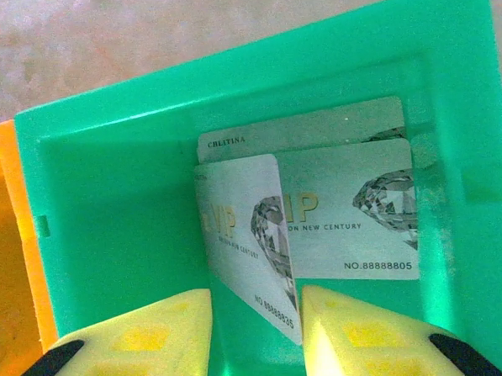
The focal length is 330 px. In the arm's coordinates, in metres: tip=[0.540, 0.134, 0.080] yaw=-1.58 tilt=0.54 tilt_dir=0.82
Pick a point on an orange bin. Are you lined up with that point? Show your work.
Orange bin: at (13, 323)
Going straight down, the gripper lands at: (303, 251)
Gap right in the image ≈ -0.167 m
Gap up in the image ≈ -0.055 m
Image right, in the arm's axes = (cos(yaw), sin(yaw)) = (cos(-1.58), sin(-1.58)) = (-0.009, -1.000)
Image up, in the arm's axes = (-sin(yaw), cos(yaw)) = (1.000, -0.009)
Move = gap right × image right + gap up × image up = -0.167 × (-0.009, -1.000) + (-0.055) × (1.000, -0.009) = (-0.053, 0.167) m
Goal = tip + move = (0.540, 0.134) + (-0.053, 0.167) = (0.487, 0.301) m
Distance to move = √((-0.053)² + 0.167²) = 0.175 m
Lined up (within 0.02 m)? 0.175 ≥ 0.02, so no
